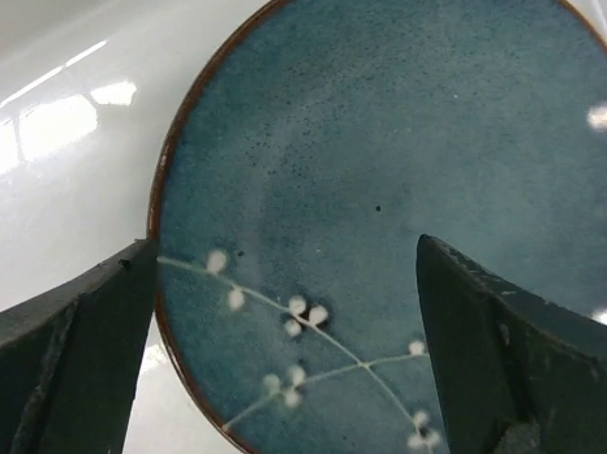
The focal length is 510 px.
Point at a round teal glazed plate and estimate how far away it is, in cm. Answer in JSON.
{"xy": [417, 93], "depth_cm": 19.7}
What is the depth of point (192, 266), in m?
0.18
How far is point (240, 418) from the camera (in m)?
0.18
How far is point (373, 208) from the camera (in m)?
0.20
